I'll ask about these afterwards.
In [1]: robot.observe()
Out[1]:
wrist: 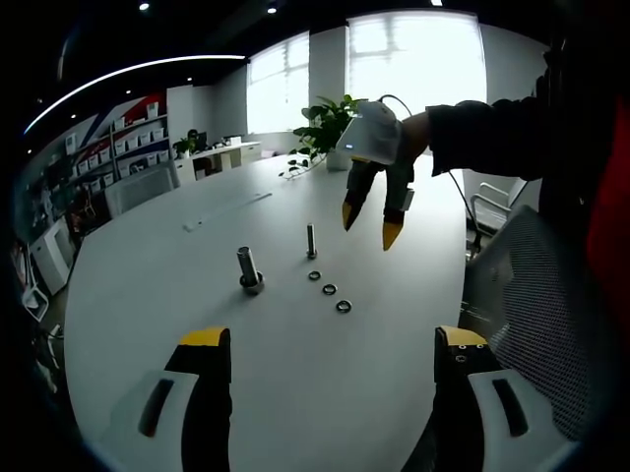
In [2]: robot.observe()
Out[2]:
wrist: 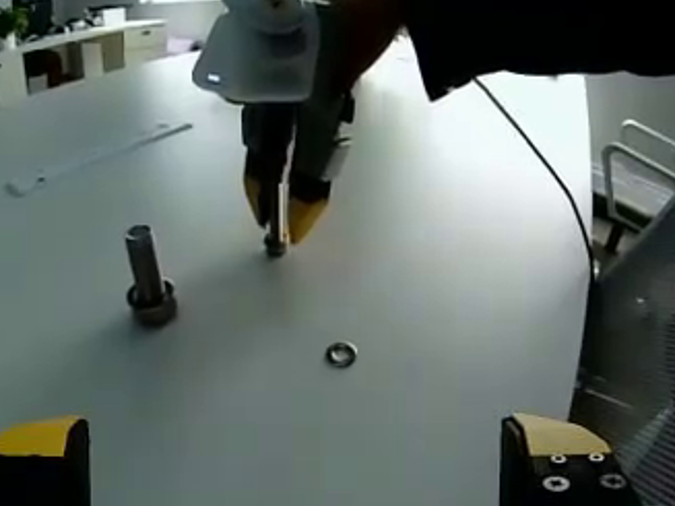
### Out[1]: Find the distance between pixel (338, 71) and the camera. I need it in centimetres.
221.6

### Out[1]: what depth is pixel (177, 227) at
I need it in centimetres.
47.3

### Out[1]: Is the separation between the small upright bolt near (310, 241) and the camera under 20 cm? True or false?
false

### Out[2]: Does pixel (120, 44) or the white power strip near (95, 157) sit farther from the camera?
pixel (120, 44)

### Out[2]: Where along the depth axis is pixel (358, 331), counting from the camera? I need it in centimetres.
29.8

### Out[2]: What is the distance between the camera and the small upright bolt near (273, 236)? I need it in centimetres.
35.9

